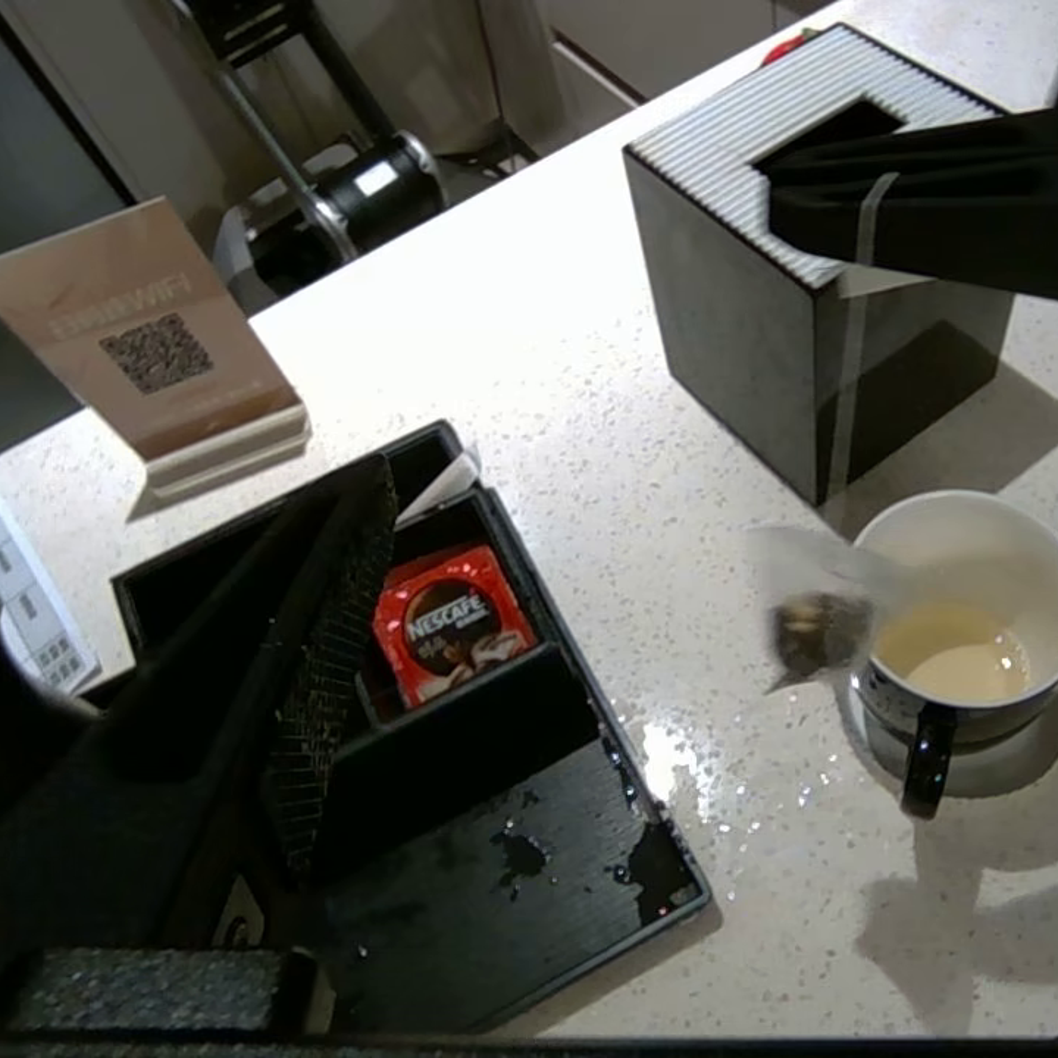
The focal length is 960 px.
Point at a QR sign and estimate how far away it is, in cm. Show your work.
Location: (155, 350)
Edge pixels: (121, 368), (196, 339)
Apparent size = √((196 - 121)² + (368 - 339)²) = 80 px
True size ≈ 4.3 cm
Distance from the camera = focal length · true size / apparent size = 960 · 4.3 / 80 = 51.6 cm
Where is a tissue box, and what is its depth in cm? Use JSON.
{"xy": [748, 296], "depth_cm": 41.2}
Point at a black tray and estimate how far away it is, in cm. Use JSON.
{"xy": [500, 869], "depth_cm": 41.7}
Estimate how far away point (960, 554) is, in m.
0.396
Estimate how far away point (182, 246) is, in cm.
47.1
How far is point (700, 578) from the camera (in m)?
0.484
